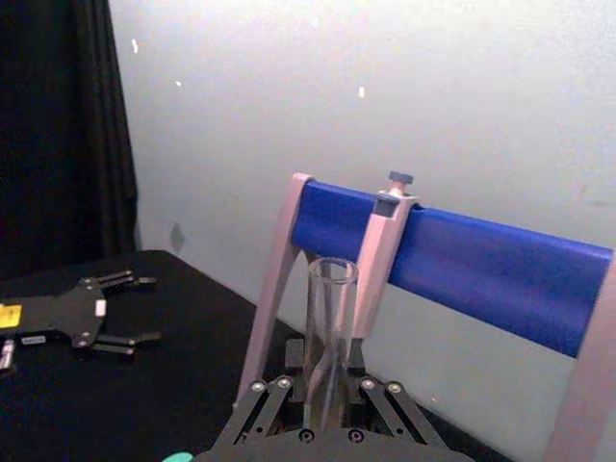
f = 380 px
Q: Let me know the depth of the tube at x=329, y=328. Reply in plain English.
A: The distance between the lens and the tube at x=329, y=328 is 0.128 m.
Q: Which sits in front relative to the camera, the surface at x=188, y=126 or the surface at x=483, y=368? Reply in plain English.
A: The nearer to the camera, of the surface at x=188, y=126 and the surface at x=483, y=368, is the surface at x=483, y=368.
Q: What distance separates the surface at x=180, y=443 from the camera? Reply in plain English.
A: Seen from the camera, the surface at x=180, y=443 lies at a depth of 0.393 m.
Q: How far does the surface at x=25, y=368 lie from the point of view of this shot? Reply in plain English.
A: The surface at x=25, y=368 sits 0.487 m from the camera.
